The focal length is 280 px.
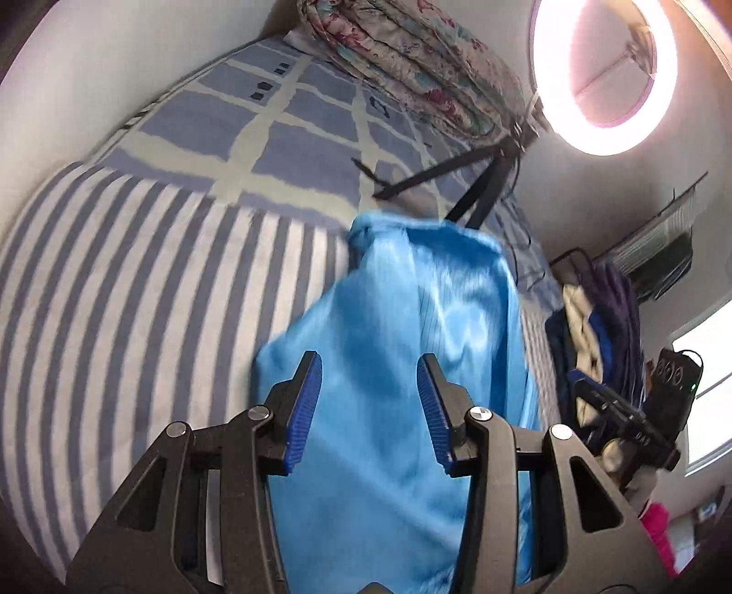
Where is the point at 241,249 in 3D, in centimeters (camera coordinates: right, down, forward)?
(-8.4, -2.8, 17.5)

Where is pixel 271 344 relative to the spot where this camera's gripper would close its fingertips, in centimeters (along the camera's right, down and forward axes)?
(-5.6, -0.4, 2.6)

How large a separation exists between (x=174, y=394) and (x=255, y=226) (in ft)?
0.42

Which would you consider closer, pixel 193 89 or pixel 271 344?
pixel 271 344

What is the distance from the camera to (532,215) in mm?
1617

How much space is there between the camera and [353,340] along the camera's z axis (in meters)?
0.18

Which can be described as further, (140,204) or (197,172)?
(197,172)

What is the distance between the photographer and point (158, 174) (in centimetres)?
16.6

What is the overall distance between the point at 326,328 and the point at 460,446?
0.12 metres

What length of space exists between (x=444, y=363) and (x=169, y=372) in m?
0.19

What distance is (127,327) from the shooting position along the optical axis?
0.360ft

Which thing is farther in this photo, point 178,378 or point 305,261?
point 305,261

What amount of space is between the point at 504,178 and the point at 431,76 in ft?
1.80

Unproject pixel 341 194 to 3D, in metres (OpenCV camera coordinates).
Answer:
(-0.026, -0.101, 0.282)

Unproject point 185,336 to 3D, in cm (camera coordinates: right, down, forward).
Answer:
(-9.9, 2.5, 13.0)

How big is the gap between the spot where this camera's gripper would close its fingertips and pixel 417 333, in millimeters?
78

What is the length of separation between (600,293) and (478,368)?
29.3 centimetres

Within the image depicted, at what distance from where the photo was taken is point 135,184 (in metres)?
0.14

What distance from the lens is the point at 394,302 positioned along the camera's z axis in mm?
193

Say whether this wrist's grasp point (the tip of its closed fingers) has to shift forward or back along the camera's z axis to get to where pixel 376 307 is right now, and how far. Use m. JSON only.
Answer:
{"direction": "forward", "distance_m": 0.058}

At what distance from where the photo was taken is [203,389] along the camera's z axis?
124 mm

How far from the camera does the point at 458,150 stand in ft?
2.35

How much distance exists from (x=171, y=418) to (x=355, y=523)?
114 millimetres

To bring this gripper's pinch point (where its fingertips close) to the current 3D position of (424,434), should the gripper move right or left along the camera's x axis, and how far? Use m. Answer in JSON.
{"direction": "right", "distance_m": 0.041}

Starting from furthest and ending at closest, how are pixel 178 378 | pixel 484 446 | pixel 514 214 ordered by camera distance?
pixel 514 214 > pixel 178 378 > pixel 484 446

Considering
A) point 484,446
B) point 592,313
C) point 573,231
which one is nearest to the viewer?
point 484,446

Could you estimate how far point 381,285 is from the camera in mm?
193
